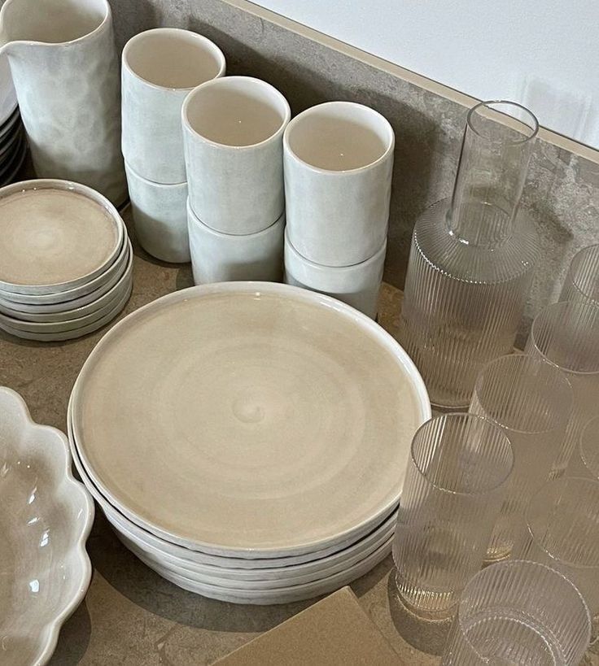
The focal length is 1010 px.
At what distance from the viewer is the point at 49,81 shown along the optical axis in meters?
0.89

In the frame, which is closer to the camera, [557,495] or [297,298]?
[557,495]

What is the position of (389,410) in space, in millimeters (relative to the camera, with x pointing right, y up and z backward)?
(70, -60, -780)

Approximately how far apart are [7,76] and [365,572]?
62 cm

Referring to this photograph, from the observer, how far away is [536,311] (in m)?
0.87

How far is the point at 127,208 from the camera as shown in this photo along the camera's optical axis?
1.02m

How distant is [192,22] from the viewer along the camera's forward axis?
93cm

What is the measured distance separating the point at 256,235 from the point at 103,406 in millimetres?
192

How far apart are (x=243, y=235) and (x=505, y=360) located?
251 millimetres

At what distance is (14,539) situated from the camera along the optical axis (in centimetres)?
76

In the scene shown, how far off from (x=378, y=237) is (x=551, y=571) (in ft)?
1.02

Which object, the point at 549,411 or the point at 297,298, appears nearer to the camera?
the point at 549,411

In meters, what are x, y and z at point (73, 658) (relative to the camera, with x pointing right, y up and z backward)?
(-0.16, -0.23, -0.70)

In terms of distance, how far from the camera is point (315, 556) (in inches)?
27.6

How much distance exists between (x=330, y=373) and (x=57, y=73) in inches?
14.1

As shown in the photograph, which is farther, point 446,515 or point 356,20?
point 356,20

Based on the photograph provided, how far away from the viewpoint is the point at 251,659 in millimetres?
614

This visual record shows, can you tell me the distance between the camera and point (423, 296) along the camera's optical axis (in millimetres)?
810

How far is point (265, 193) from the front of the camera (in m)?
0.82

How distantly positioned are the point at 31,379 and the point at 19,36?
324 mm

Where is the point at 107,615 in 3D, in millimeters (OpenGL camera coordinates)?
(-139, -205, -729)
